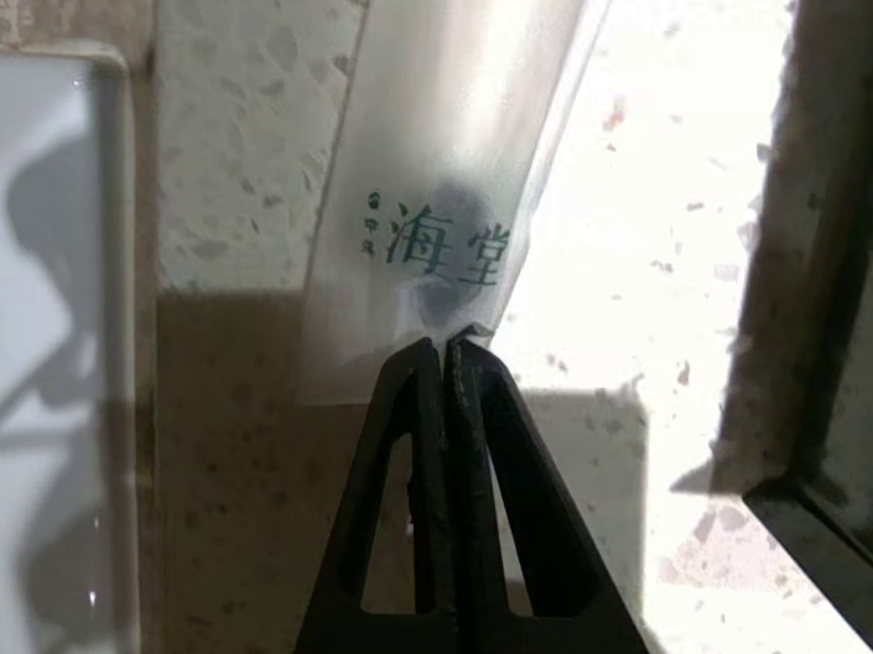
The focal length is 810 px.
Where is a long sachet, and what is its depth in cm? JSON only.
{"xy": [442, 175], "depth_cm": 12.2}
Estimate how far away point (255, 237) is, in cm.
12.9
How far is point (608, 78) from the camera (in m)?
0.123
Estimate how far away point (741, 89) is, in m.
0.123
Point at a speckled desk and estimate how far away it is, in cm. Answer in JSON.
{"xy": [634, 263], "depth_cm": 13.1}
